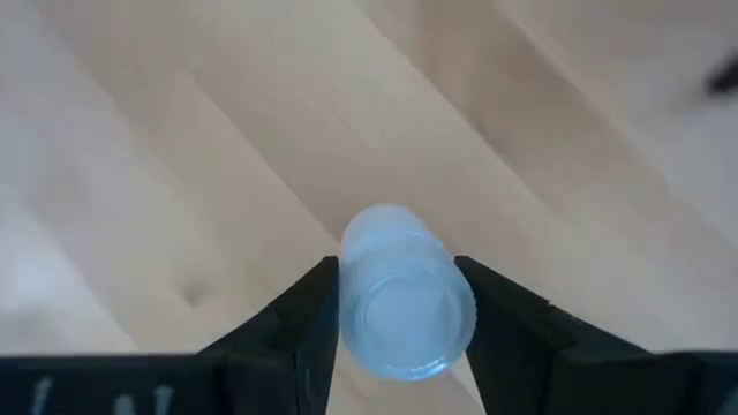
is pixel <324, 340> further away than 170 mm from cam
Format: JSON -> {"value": false}
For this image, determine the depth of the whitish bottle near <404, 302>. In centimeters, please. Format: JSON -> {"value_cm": 8.5}
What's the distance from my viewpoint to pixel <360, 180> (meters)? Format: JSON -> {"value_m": 0.203}
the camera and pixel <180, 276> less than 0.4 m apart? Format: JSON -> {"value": true}
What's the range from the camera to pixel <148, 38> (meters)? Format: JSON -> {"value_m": 0.223}
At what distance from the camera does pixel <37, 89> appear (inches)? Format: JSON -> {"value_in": 9.4}
